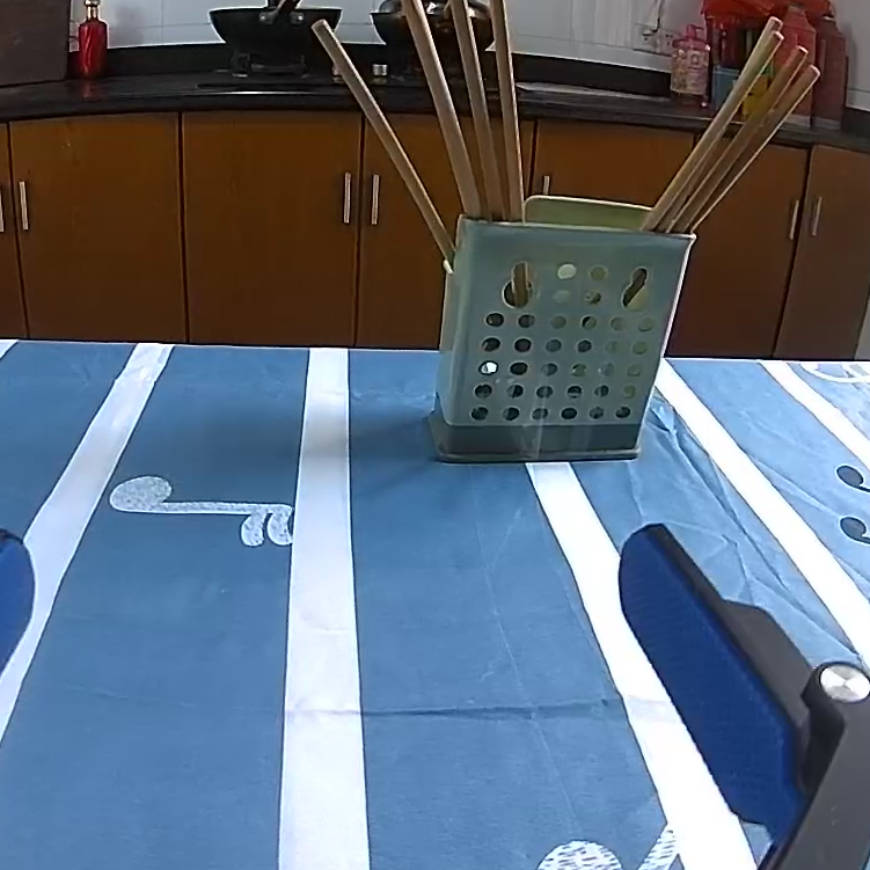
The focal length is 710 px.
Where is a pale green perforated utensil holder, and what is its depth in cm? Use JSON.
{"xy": [547, 375], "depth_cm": 37.9}
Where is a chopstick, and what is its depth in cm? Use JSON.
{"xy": [489, 198], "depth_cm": 33.5}
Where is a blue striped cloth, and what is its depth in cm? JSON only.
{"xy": [328, 768], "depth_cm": 21.2}
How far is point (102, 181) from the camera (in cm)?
140.9
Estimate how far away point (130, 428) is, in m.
0.419
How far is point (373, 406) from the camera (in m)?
0.456
